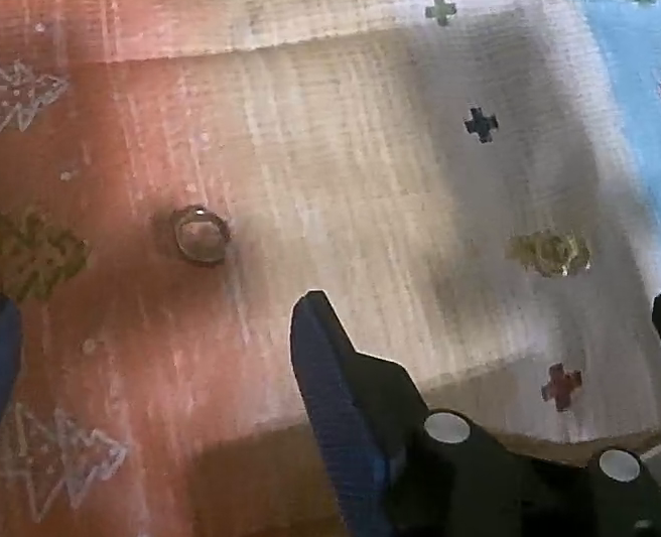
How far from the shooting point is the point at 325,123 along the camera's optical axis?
0.24m

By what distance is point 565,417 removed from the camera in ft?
0.79

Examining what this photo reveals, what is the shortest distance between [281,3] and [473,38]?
9.1 cm

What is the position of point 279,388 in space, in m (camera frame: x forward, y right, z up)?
(0.209, -0.016, -0.041)

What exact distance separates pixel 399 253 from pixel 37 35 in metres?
0.17

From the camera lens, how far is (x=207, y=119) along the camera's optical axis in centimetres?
22.6

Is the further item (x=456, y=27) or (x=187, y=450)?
(x=456, y=27)

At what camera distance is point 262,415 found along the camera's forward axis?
0.671 ft

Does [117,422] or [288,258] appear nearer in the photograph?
[117,422]

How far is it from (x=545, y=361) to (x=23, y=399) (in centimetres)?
19.5

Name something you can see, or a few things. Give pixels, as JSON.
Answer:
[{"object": "silver ring", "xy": [196, 234]}]

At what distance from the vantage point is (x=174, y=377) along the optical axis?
0.20m

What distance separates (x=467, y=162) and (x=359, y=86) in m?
0.06

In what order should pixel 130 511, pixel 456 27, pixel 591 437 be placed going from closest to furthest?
1. pixel 130 511
2. pixel 591 437
3. pixel 456 27

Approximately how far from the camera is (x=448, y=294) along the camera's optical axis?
0.778 feet

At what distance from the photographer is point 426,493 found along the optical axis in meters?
0.08

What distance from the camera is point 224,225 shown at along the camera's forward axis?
0.712ft

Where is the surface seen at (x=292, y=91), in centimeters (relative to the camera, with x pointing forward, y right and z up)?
(23.8, -1.4, 7.0)
